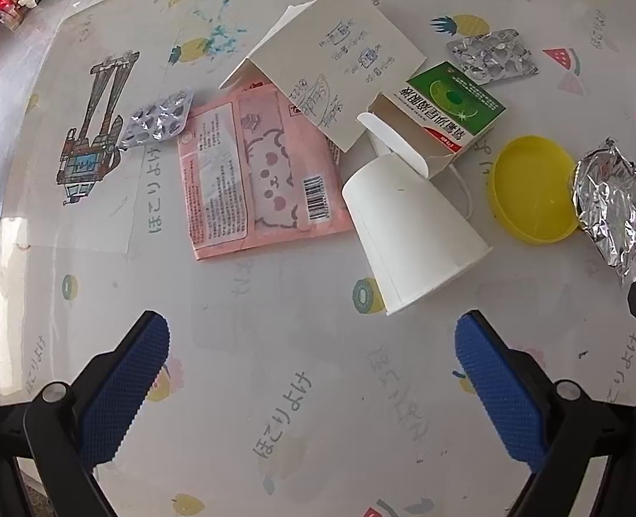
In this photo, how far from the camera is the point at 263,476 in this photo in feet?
0.746

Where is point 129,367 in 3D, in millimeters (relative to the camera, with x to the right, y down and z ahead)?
(-50, 30, 83)

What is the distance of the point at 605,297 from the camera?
199mm

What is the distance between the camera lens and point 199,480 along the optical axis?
232 millimetres

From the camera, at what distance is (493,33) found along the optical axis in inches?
9.33

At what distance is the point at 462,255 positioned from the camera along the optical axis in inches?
7.01

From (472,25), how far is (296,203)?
222mm

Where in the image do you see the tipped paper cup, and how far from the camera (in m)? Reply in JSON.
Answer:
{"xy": [409, 230], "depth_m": 0.186}

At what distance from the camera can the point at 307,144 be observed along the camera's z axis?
0.236m

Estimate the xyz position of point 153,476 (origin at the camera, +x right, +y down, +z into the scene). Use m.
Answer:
(-0.135, 0.187, 0.237)

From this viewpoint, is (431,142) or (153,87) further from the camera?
(153,87)

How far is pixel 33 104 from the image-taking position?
0.313m

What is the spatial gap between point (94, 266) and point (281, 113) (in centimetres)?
20.5

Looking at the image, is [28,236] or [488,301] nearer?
[488,301]

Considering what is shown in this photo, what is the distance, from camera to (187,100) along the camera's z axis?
267 mm

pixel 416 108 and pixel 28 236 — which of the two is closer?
pixel 416 108

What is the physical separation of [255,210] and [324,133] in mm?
71

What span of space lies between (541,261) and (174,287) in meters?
0.266
